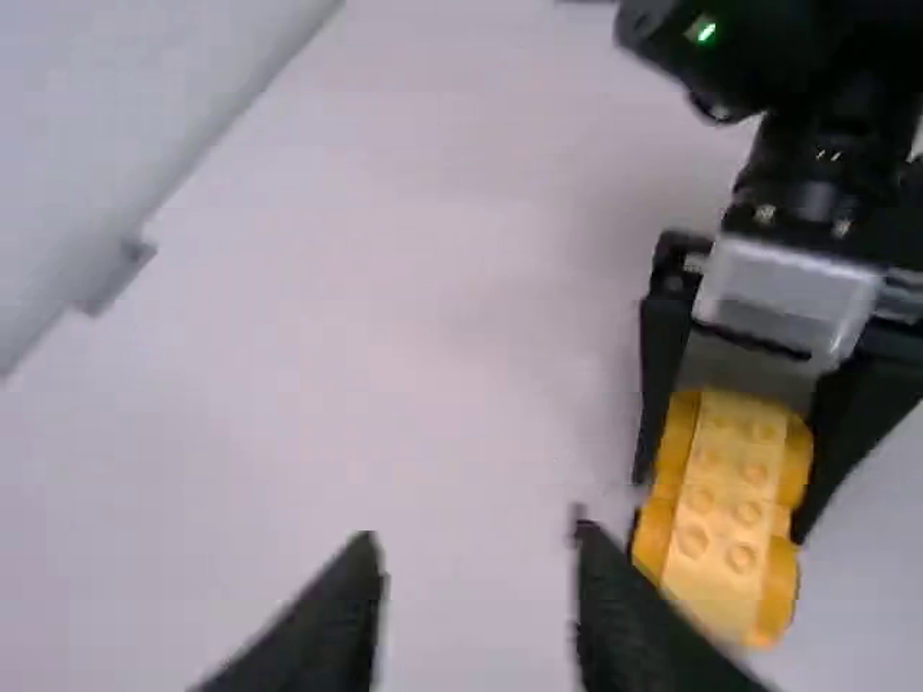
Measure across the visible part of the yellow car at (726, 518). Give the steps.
Actual size ≈ 5.5 cm
Edges: (641, 506), (789, 528)
Apparent size = √((789 - 641)² + (528 - 506)²) = 150 px
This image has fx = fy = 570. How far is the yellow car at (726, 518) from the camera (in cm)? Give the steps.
Depth = focal length · actual size / apparent size = 570 · 5.5 / 150 = 20.9 cm
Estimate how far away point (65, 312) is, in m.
0.382
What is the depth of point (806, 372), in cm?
26.3
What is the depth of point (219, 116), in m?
0.470
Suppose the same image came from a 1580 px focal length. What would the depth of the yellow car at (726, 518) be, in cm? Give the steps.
Depth = focal length · actual size / apparent size = 1580 · 5.5 / 150 = 57.9 cm
